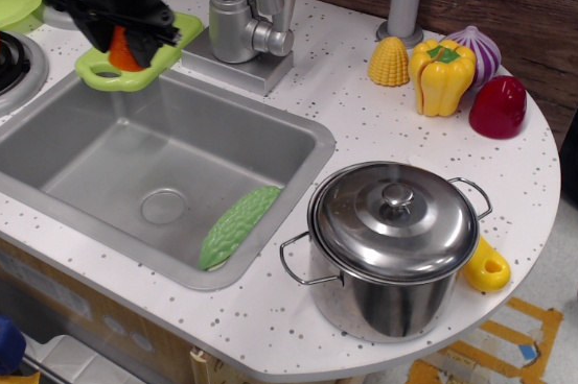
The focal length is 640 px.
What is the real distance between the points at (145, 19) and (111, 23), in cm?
7.6
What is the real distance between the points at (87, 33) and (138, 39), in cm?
5.9
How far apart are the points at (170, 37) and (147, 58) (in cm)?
3.5
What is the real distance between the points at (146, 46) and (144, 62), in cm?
2.7
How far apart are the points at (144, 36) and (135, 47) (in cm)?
2.0
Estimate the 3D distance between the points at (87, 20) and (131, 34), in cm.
4.2
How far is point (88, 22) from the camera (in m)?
0.458
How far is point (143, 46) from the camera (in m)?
0.445
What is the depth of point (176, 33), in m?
0.438
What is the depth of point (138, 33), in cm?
43.6
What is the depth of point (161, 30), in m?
0.440
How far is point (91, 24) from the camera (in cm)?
46.3
